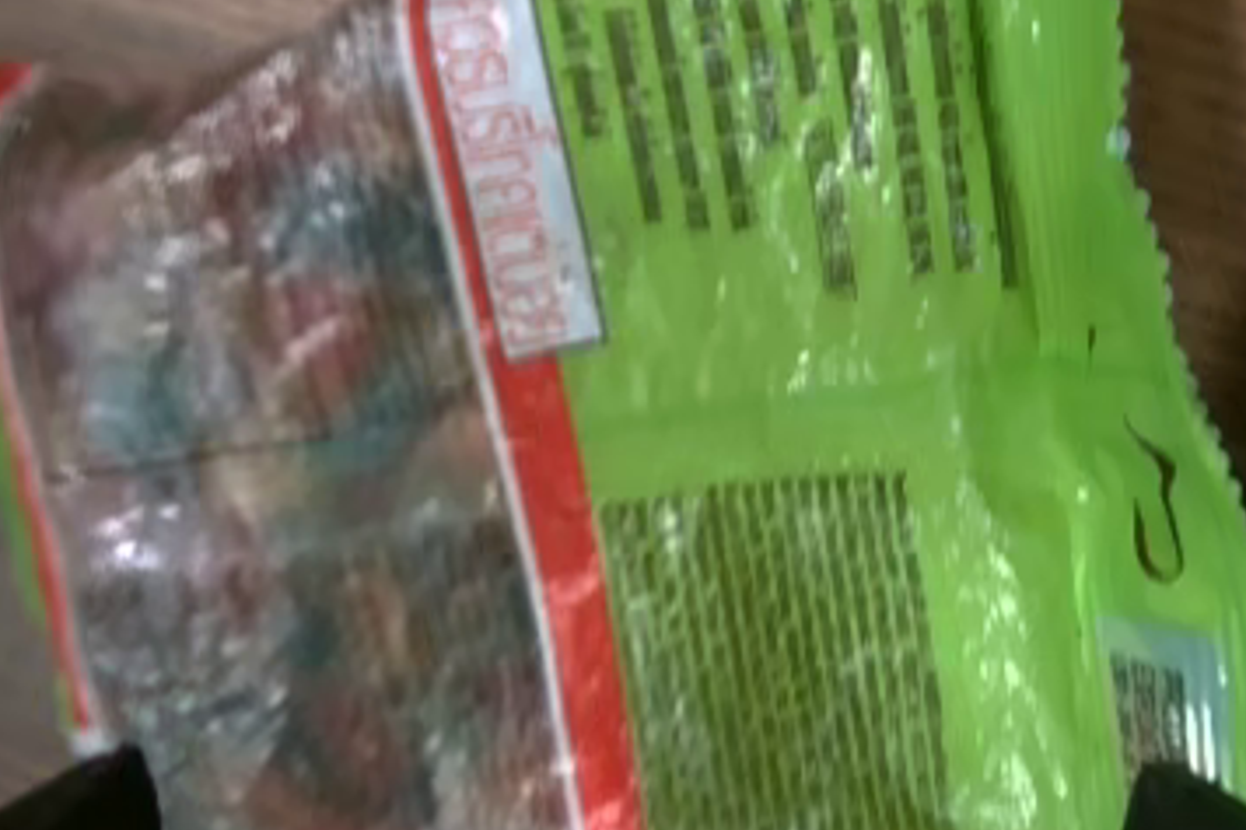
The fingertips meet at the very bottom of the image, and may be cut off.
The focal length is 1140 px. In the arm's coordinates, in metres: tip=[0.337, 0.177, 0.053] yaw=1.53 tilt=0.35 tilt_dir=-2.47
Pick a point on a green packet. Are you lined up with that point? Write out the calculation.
Green packet: pixel (603, 457)
Spot straight below the gripper: (704, 663)
Error right in the image ≈ -0.013 m
Error up in the image ≈ 0.021 m
Image right, in the arm's axes = (cos(yaw), sin(yaw)) = (cos(1.53), sin(1.53)) = (0.041, 0.999)
Image up, in the arm's axes = (-sin(yaw), cos(yaw)) = (-0.999, 0.041)
Move = error right × image right + error up × image up = -0.013 × (0.041, 0.999) + 0.021 × (-0.999, 0.041) = (-0.022, -0.012) m
Goal = tip + move = (0.337, 0.177) + (-0.022, -0.012) = (0.315, 0.165) m
Length of the move = √((-0.022)² + (-0.012)²) = 0.025 m
Lined up (within 0.02 m)? 0.025 ≥ 0.02, so no
